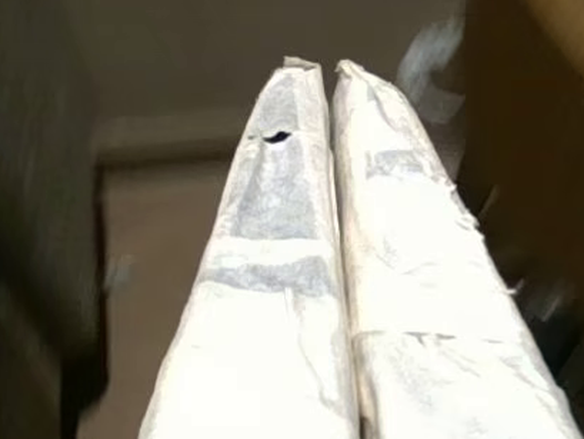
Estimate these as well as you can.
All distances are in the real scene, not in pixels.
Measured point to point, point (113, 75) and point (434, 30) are 319 millimeters apart.
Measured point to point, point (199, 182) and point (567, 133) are 655 millimeters apart.
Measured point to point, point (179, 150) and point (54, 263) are 365 millimeters apart.
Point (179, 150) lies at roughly 1014 millimeters from the camera.
